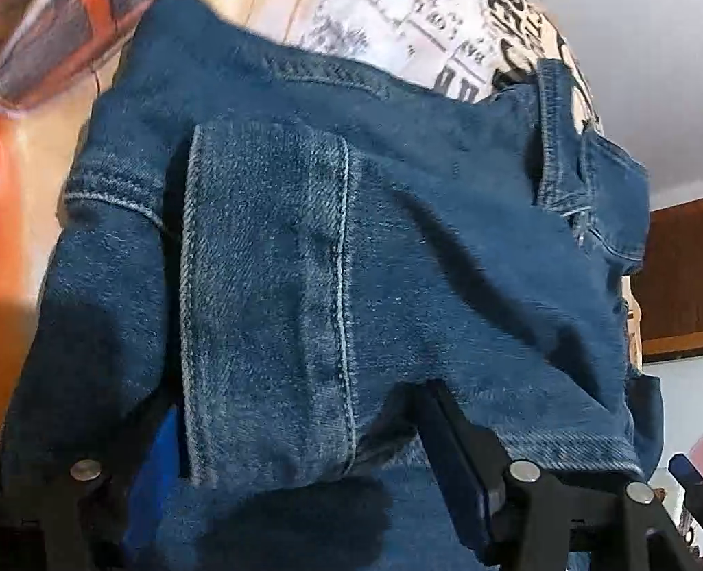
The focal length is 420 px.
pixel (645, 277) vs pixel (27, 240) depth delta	171.0 cm
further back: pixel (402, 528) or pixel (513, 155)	pixel (513, 155)
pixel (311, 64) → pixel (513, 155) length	12.1 cm
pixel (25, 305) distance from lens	9.4 cm
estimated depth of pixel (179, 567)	8.8 cm
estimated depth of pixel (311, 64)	17.6 cm
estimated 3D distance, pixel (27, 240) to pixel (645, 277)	236.6 cm
